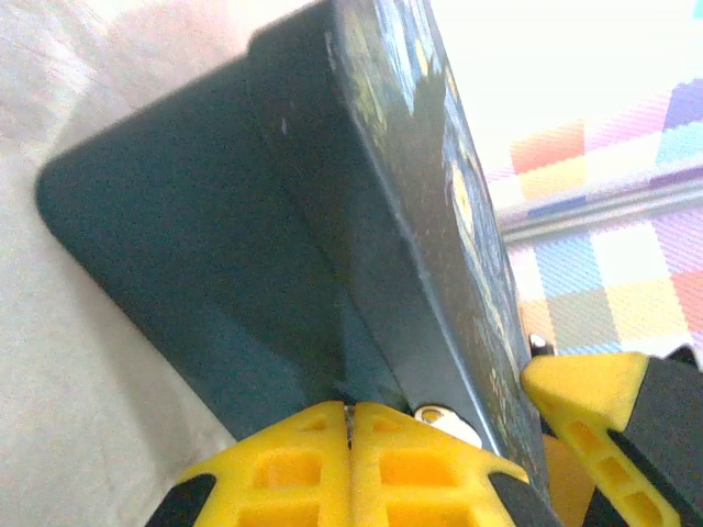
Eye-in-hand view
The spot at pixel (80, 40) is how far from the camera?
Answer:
The camera is 110 mm from the spot at pixel (80, 40).
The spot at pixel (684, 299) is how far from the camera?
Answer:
The camera is 628 mm from the spot at pixel (684, 299).
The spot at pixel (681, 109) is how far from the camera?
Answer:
The camera is 500 mm from the spot at pixel (681, 109).
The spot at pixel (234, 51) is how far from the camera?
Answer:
The camera is 174 mm from the spot at pixel (234, 51).
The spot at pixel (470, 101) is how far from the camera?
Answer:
The camera is 461 mm from the spot at pixel (470, 101).
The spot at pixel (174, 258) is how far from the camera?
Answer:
The camera is 88 mm from the spot at pixel (174, 258).
